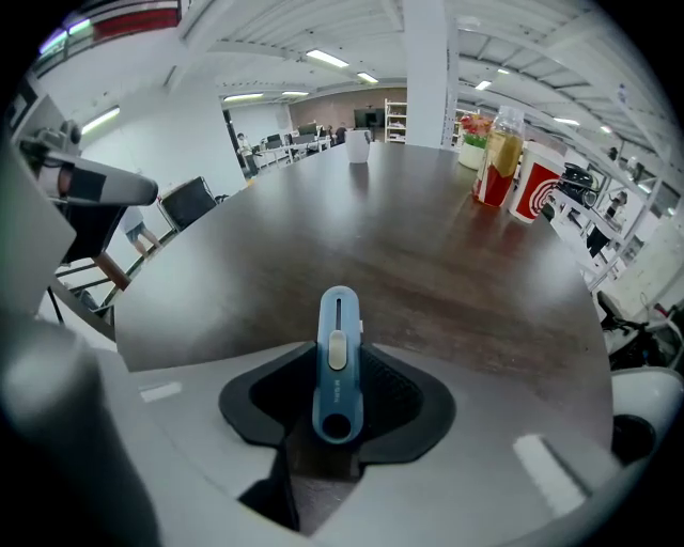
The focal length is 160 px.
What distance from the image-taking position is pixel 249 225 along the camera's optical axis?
24.7 centimetres

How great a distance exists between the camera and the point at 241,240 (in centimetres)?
22.0

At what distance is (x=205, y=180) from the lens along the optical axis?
90.94 inches

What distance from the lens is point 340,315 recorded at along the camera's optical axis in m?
0.109

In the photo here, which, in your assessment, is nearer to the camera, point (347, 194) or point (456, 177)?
point (347, 194)

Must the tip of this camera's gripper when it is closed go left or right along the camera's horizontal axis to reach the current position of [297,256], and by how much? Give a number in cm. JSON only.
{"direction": "left", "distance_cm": 4.4}

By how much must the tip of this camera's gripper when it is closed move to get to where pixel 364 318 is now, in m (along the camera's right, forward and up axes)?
(0.025, 0.019, 0.013)

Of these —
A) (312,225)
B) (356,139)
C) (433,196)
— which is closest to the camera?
(312,225)

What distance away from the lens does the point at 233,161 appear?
2.660 m

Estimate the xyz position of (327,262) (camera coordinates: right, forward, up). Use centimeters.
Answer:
(-1.5, 17.1, 0.7)

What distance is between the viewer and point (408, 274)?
15.0 centimetres

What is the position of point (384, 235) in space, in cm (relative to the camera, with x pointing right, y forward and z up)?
(5.2, 19.2, 4.1)

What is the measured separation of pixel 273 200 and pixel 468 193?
40.5 cm

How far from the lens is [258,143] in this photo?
13.778 ft

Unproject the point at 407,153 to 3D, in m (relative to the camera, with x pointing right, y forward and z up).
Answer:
(0.253, 0.519, 0.447)

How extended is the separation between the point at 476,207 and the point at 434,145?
80.3cm

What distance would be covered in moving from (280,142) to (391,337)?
5.421 metres

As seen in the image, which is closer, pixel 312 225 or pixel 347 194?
pixel 312 225

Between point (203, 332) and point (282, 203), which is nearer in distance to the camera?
point (203, 332)

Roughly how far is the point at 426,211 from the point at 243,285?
0.884ft

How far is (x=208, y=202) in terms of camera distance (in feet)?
7.232

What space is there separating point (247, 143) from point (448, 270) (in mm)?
6281

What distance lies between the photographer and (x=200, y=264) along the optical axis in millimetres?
196

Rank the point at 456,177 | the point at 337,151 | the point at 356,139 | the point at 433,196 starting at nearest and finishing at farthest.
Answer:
the point at 433,196
the point at 456,177
the point at 356,139
the point at 337,151

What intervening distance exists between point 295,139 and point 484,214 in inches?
190.36

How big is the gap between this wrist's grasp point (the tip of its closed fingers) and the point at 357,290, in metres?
0.055
